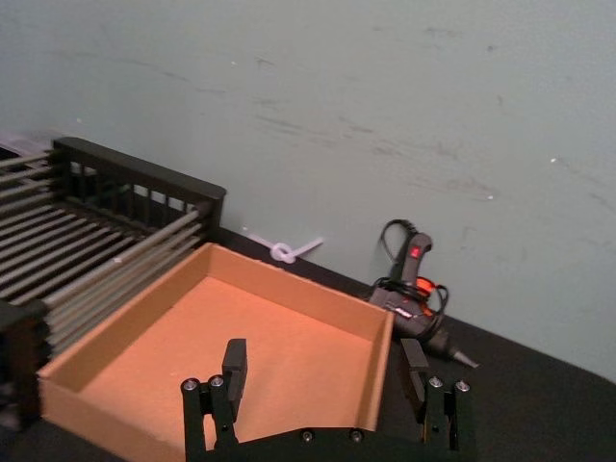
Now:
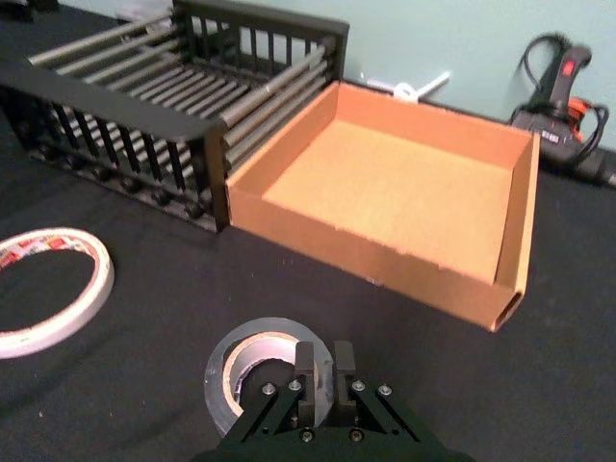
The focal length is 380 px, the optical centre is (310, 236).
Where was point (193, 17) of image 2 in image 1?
[72, 162]
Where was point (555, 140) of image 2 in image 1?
[408, 316]
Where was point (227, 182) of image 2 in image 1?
[41, 372]
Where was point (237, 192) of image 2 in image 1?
[50, 386]
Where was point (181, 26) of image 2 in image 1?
[58, 167]
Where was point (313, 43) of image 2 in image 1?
[189, 204]
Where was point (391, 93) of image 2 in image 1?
[268, 251]
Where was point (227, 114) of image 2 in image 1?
[53, 295]
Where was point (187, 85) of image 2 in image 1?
[49, 227]
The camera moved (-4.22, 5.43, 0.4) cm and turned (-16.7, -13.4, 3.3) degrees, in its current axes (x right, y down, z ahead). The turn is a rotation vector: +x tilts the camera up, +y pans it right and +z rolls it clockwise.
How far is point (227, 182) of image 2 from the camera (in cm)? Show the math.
In image 1: (41, 372)
Lens distortion: small
Corrected for the turn = (41, 372) rotated by (16.7, 13.4, -3.3) degrees = (172, 257)
Disparity in y = 257 - 182 = 75 px
Pixels from centre = 257 - 236 = 21 px
Depth = (focal length * move down - pixels from centre * move ahead) / disparity = (380 * 5.43 - 21 * 0.4) / 75 = (2063.4 - 8.4) / 75 = 2055 / 75 = 27.4 cm
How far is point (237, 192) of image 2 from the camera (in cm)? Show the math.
In image 1: (50, 386)
Lens distortion: small
Corrected for the turn = (50, 386) rotated by (16.7, 13.4, -3.3) degrees = (181, 268)
Disparity in y = 268 - 192 = 76 px
Pixels from centre = 268 - 236 = 32 px
Depth = (focal length * move down - pixels from centre * move ahead) / disparity = (380 * 5.43 - 32 * 0.4) / 76 = (2063.4 - 12.8) / 76 = 2050.6 / 76 = 27.0 cm
